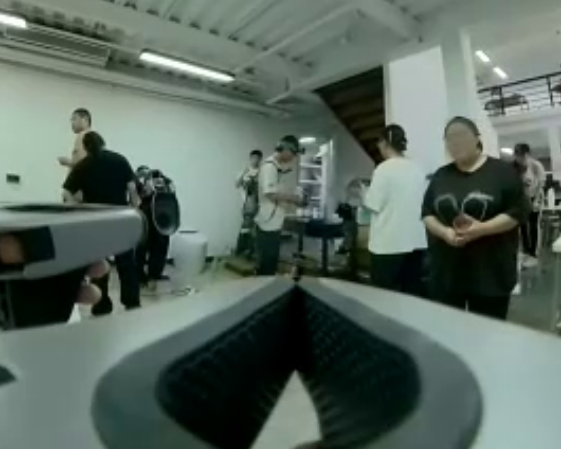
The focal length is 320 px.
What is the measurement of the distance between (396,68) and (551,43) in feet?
5.946

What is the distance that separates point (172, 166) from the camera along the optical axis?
4.088 meters

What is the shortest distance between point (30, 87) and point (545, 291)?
17.790ft

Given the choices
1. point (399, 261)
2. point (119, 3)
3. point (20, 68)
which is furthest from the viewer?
point (20, 68)

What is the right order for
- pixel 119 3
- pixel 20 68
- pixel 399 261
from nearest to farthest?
1. pixel 399 261
2. pixel 119 3
3. pixel 20 68

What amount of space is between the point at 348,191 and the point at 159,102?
110.54 inches

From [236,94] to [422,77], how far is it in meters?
2.539

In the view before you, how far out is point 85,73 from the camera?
10.123 feet

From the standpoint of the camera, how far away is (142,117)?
3749 mm

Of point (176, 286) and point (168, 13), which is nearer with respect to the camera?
point (168, 13)

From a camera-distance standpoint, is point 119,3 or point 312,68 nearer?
point 119,3

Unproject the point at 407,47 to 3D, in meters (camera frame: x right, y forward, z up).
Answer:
(1.180, 2.464, 1.559)

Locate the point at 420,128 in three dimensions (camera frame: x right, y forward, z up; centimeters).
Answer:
(129.5, 268.6, 83.5)

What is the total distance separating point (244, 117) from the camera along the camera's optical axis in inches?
175.77

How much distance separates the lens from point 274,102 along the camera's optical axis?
13.822ft

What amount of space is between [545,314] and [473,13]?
2.365 meters

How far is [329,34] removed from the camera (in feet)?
9.024

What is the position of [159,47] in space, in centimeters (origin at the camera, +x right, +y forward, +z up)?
(-139.2, 306.1, 189.0)

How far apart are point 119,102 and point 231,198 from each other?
6.589 ft

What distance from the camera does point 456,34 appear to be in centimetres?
209.1

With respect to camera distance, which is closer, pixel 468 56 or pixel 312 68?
pixel 468 56

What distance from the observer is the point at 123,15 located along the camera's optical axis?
2.316m

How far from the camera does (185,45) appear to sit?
2.810 m
